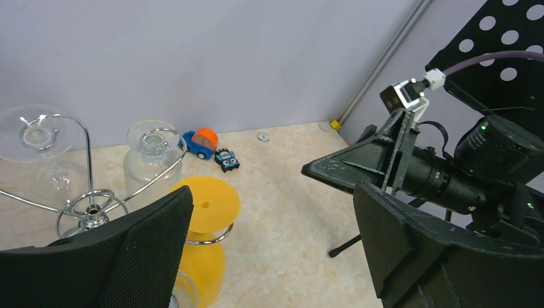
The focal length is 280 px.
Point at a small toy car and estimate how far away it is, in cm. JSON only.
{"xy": [201, 140], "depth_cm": 72.7}
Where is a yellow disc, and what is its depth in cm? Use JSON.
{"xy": [216, 199], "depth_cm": 29.3}
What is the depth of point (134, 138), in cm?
30.3
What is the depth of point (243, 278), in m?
0.587
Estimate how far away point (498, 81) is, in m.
0.484
